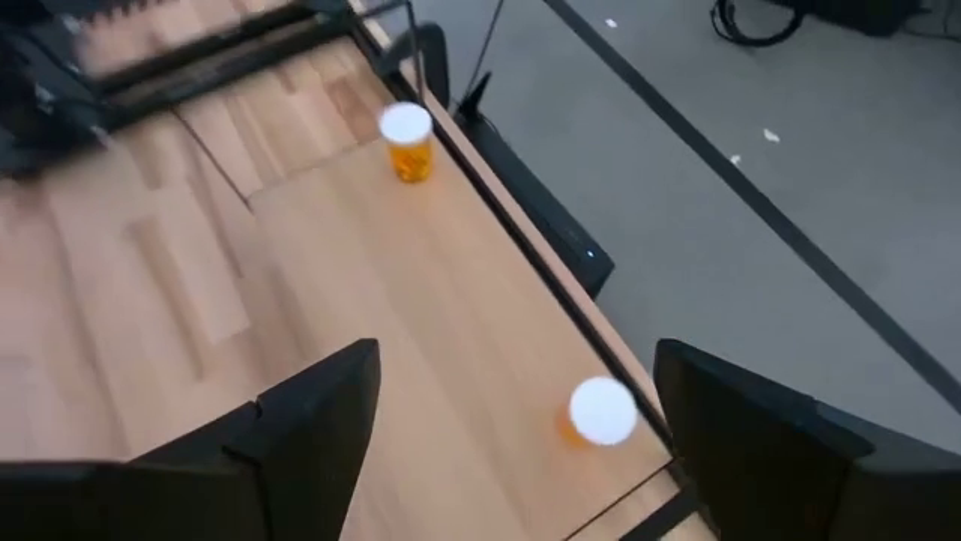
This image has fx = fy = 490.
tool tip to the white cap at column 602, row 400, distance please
Roughly 0.242m.
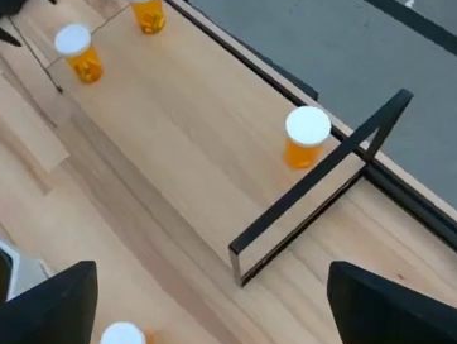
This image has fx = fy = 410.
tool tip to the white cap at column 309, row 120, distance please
Roughly 0.353m.
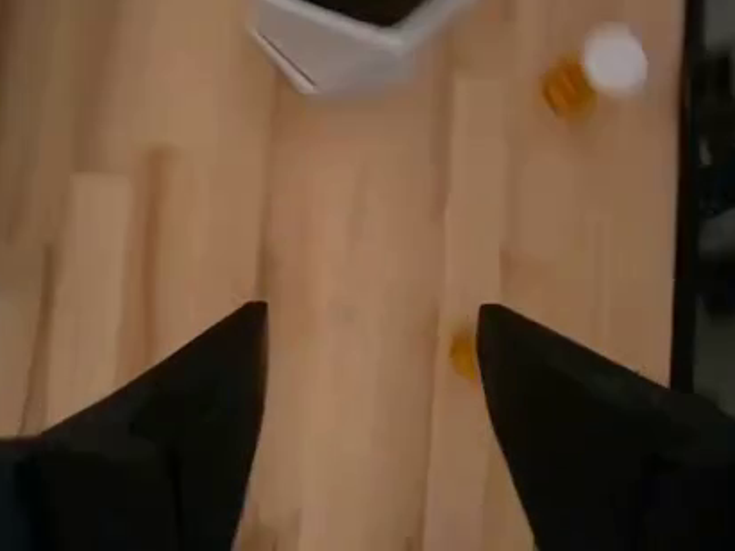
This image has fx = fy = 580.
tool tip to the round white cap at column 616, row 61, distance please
Roughly 0.372m.
